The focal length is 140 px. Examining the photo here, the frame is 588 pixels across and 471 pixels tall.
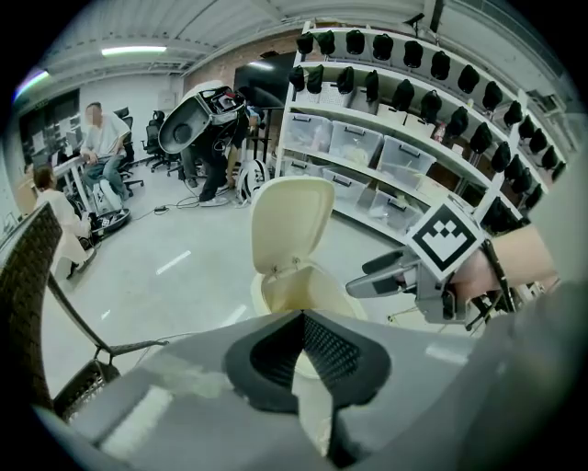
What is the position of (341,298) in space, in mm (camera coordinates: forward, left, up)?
(354, -118, -159)

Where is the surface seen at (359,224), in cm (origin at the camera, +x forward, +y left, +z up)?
(150.4, -70.6, 19.0)

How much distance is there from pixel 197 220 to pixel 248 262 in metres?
0.66

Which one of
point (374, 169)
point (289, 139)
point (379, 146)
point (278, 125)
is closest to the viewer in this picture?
point (379, 146)

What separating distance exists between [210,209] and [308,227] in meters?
1.25

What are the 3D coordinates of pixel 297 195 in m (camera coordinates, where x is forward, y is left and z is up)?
(0.230, 0.001, 0.077)

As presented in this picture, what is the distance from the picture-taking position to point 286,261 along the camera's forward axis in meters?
0.36

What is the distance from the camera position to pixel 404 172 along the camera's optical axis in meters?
0.86

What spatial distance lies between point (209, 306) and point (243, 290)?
0.19 metres

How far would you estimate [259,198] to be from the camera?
19.2 centimetres

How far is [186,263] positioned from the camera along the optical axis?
715 mm

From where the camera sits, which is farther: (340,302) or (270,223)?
(340,302)

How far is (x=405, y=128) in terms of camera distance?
71.0cm

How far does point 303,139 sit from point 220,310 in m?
1.44

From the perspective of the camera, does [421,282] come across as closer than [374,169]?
Yes

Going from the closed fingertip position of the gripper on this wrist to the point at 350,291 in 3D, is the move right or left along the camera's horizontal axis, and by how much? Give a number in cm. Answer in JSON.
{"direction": "right", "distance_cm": 7.5}

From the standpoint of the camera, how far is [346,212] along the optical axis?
1.29 meters

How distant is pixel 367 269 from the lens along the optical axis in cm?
26.0

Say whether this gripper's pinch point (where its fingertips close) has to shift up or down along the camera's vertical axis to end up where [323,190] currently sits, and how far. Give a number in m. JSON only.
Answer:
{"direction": "up", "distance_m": 0.148}

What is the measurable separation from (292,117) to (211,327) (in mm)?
1620

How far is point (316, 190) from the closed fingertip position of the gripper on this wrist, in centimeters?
20.0

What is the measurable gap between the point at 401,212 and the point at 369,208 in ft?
1.04

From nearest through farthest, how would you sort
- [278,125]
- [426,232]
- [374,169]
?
[426,232], [374,169], [278,125]

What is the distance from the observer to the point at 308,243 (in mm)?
355

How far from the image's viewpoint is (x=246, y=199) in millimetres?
1346

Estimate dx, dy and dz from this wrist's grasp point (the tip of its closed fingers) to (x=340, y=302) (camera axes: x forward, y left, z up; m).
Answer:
(0.247, -0.109, -0.118)

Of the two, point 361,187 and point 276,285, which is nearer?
point 276,285
